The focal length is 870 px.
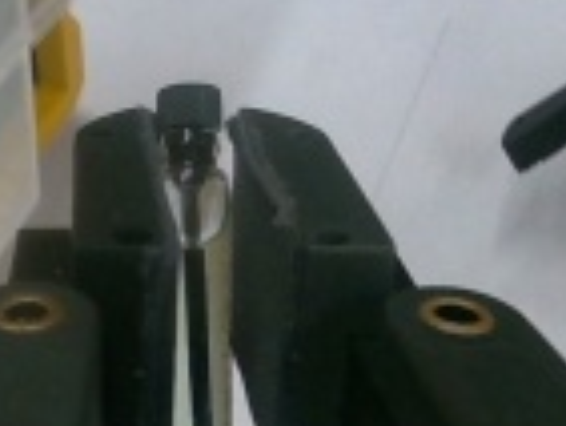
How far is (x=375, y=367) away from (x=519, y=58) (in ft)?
1.359

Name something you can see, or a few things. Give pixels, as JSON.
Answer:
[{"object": "small glass vial", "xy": [194, 363]}]

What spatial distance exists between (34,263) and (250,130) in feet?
0.102

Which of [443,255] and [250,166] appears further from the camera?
[443,255]

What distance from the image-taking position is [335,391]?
3.54 inches

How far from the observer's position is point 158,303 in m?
0.086

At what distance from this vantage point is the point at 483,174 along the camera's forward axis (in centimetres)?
41.3

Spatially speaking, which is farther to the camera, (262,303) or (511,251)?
(511,251)

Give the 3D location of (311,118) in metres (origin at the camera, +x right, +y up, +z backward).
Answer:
(0.011, 0.044, -0.423)

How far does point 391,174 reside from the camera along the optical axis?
40.5 centimetres

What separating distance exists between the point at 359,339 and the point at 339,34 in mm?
399

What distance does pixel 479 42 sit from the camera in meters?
0.478

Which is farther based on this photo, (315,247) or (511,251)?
(511,251)

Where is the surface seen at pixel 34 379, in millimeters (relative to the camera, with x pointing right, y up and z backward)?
(-20, -13, -68)

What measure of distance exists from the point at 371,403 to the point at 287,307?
12 mm

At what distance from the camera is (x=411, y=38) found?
47.5 cm

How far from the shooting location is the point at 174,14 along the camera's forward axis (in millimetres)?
468

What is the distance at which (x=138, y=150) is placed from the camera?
0.100m
